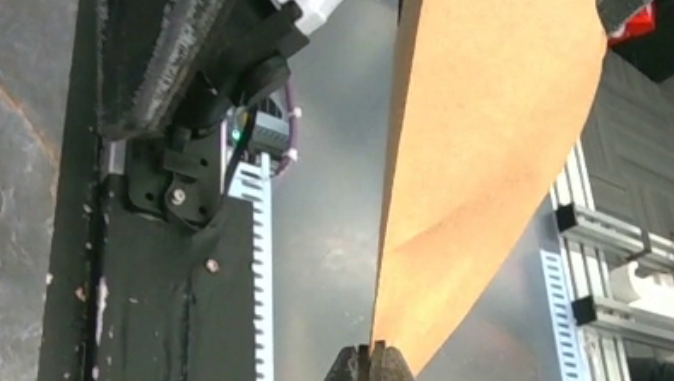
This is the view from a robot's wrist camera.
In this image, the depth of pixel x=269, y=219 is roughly 0.585 meters.
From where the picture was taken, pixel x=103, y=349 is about 0.461 meters away.
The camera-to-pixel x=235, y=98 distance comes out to 0.494 meters.
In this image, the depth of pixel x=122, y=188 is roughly 0.517 meters.
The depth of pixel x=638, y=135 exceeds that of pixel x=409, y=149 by 2.842 meters.
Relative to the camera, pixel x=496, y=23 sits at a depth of 0.152 meters.
